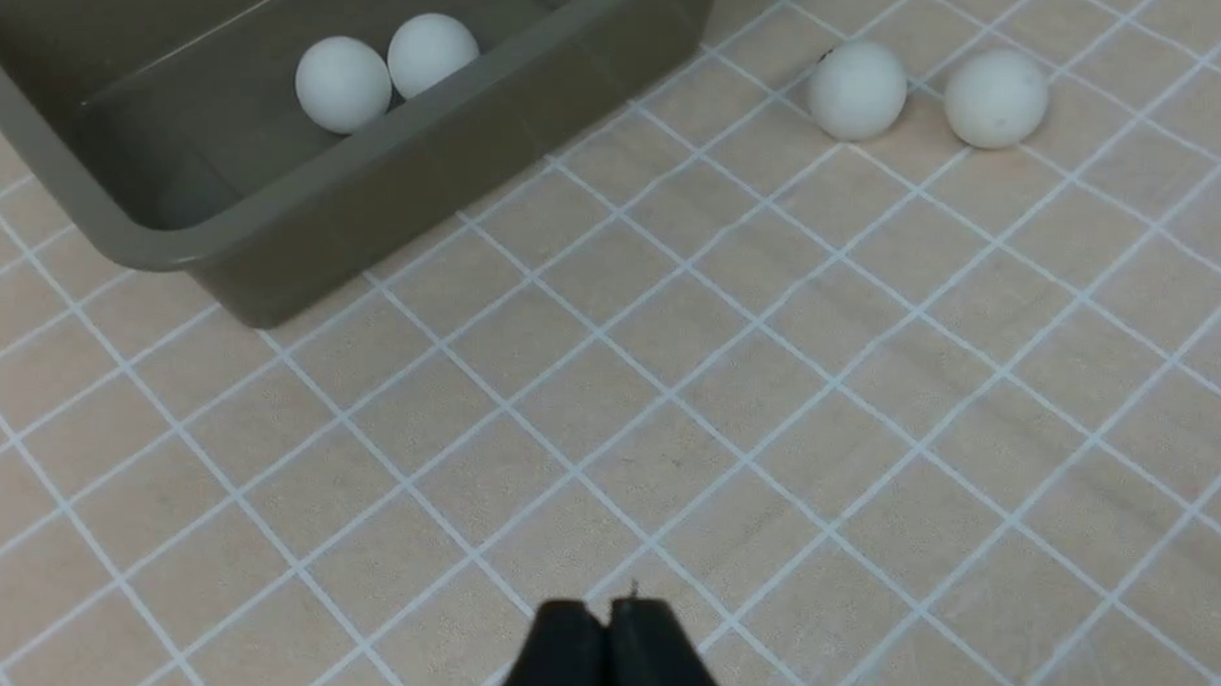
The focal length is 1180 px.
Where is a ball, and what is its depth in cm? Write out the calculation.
Pixel: (855, 88)
Opposite edges: (808, 92), (906, 92)
Size in the image = 906 - 808 = 98 px
Physical size ~ 3.9 cm
Depth = focal length * physical size / size in the image = 1180 * 3.9 / 98 = 47.0 cm
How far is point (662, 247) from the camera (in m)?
0.48
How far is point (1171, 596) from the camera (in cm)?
38.8
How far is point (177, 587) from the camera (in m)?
0.41
